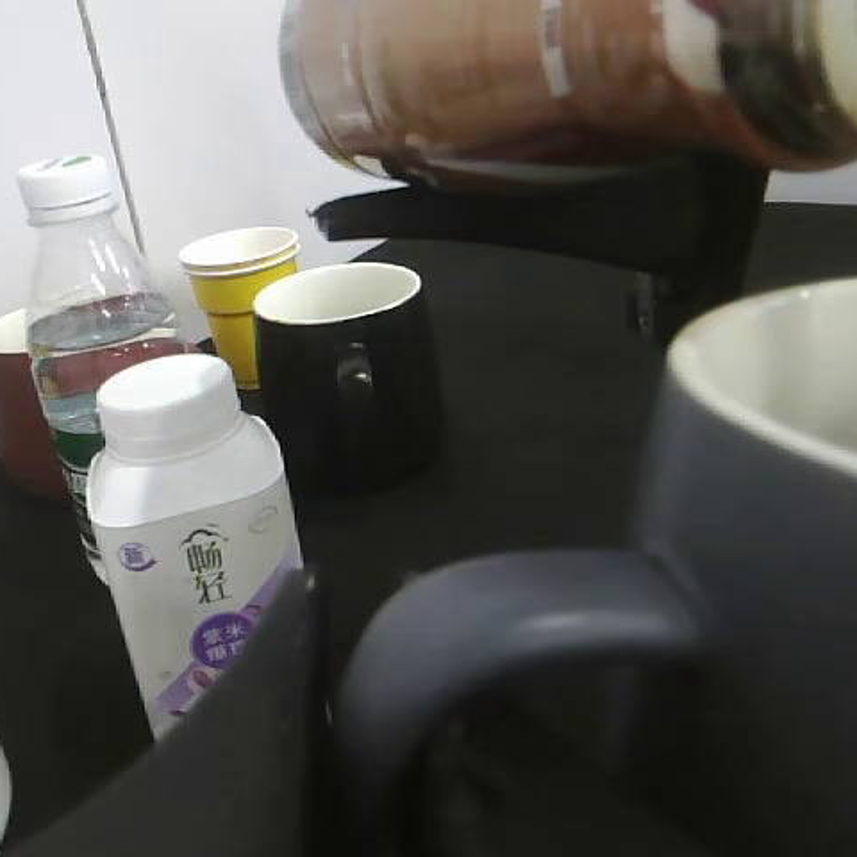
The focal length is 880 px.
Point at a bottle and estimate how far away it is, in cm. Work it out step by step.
Location: (188, 499)
Endpoints: (105, 562), (291, 512)
Size in pixels = √((291 - 105)² + (562 - 512)²) = 193 px
Real size ≈ 5.3 cm
Depth = focal length · real size / size in pixels = 880 · 5.3 / 193 = 24.2 cm
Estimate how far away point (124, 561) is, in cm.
23.8
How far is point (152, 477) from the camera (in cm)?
23.9
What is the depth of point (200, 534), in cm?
23.7
